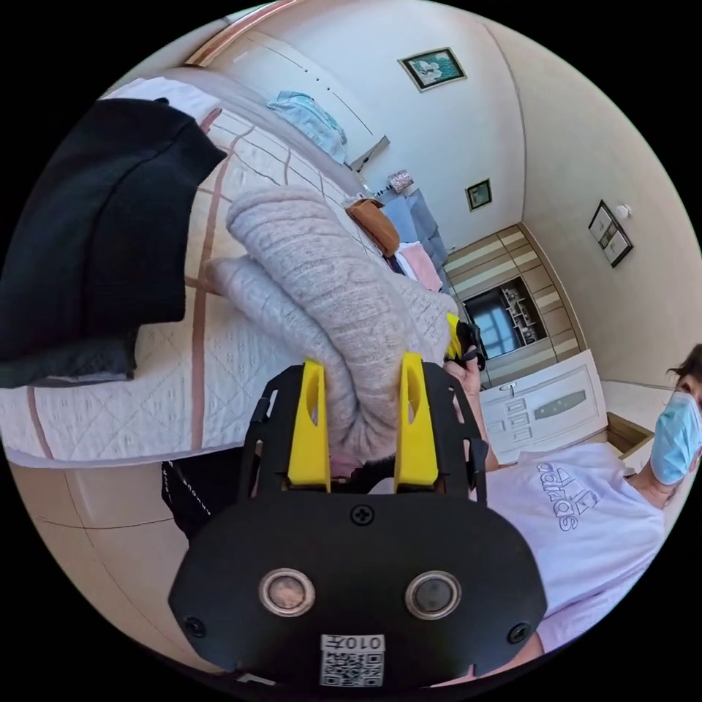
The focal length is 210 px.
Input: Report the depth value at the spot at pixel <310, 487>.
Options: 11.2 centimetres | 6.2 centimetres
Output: 6.2 centimetres
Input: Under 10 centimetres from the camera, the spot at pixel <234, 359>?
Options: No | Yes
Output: No
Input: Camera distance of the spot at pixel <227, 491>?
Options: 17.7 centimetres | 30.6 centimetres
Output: 30.6 centimetres
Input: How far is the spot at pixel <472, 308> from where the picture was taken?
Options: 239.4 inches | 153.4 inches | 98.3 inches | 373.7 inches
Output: 153.4 inches
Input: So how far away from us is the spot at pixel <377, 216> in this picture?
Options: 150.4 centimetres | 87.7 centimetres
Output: 87.7 centimetres
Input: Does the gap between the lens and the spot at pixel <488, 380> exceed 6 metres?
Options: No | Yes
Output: No
